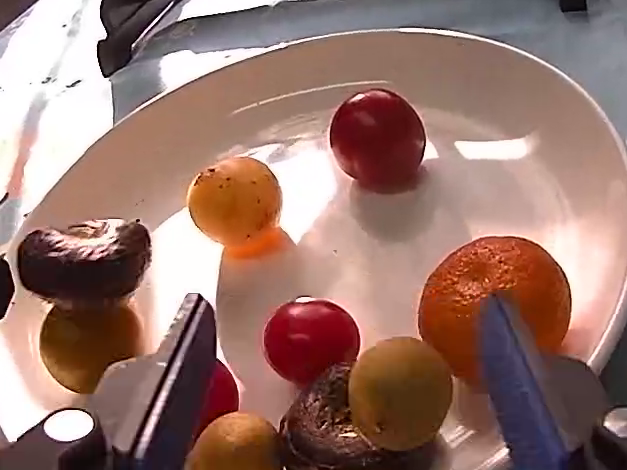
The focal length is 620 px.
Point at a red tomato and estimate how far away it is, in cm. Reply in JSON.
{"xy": [312, 335], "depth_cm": 18.3}
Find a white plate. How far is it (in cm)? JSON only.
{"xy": [523, 154], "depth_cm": 25.4}
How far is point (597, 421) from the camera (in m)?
0.078
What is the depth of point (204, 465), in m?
0.153
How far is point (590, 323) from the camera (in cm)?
16.2
